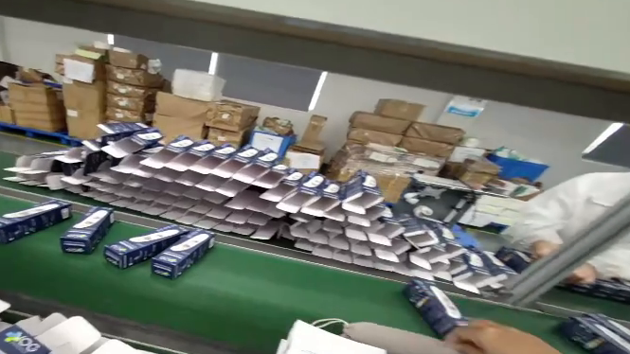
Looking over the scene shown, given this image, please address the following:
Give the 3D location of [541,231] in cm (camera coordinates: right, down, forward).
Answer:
(69.0, 24.3, 107.8)

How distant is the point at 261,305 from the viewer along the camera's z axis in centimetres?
43.9

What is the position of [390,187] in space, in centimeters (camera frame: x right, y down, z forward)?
(90.9, 22.5, 418.2)

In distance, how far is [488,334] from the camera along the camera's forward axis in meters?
0.31

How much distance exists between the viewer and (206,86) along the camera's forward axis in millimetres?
3306

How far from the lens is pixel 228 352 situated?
33.2 centimetres

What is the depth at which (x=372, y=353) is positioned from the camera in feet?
0.91

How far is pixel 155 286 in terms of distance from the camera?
430mm

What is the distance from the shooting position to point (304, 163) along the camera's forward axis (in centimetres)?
369.9

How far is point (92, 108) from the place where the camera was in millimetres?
3164

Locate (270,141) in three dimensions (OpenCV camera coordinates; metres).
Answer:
(-0.469, -0.451, 3.185)

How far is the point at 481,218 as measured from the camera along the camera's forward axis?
482.2cm
